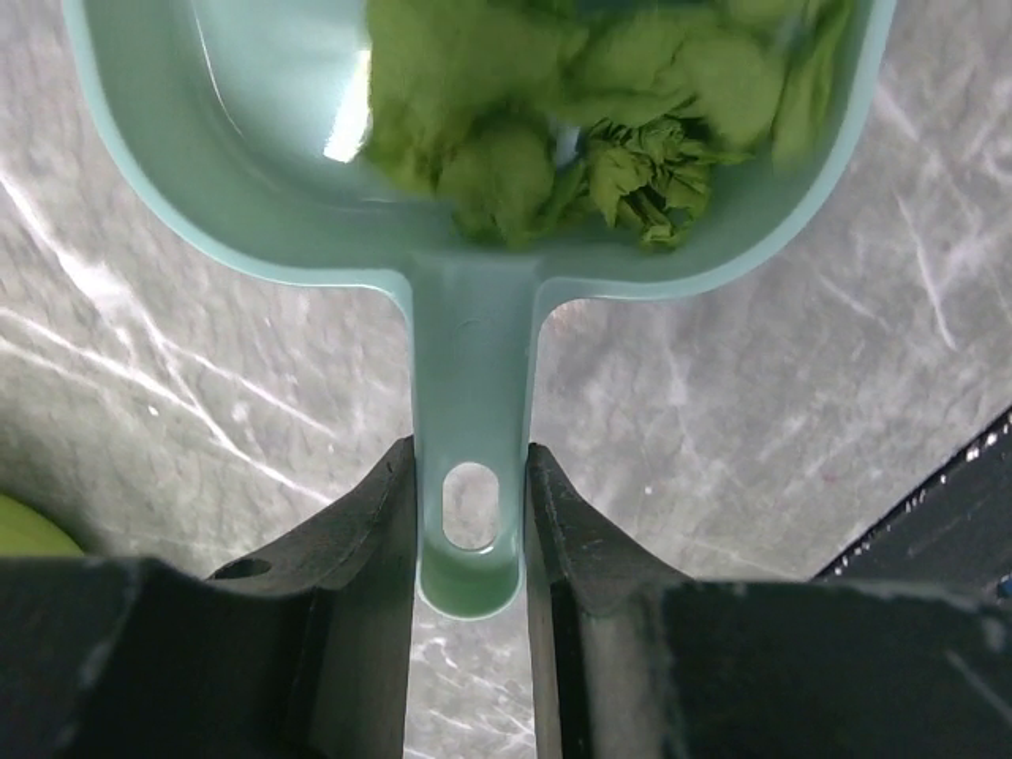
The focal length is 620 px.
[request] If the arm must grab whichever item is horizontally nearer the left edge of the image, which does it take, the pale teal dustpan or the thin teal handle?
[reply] The pale teal dustpan
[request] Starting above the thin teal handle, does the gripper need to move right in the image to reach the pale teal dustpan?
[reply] No
